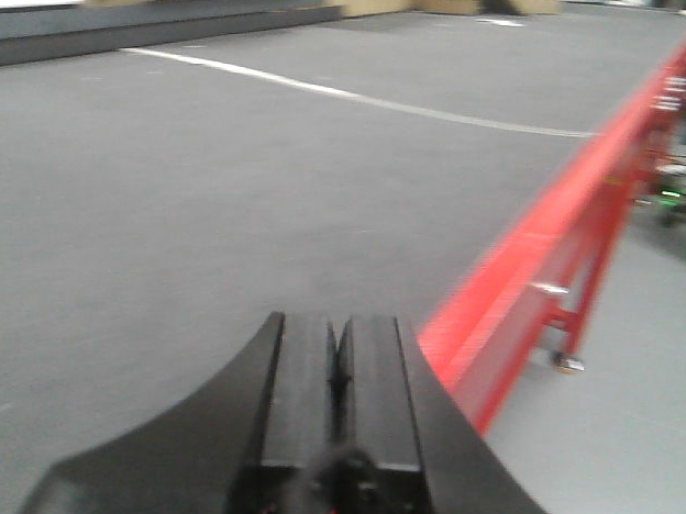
**Give the depth of the surface at column 582, row 33 relative to the camera.**
141.7 centimetres

**The surface at column 653, row 342 — depth?**
151.1 centimetres

**what's the real distance the surface at column 115, row 126 to the surface at column 394, row 107**
37.6 centimetres

**I need to know which is nearer the camera, the surface at column 317, row 403 or the surface at column 228, row 191.**
the surface at column 317, row 403

**I'd like the distance from the camera to the surface at column 479, row 170.**
56.5 centimetres

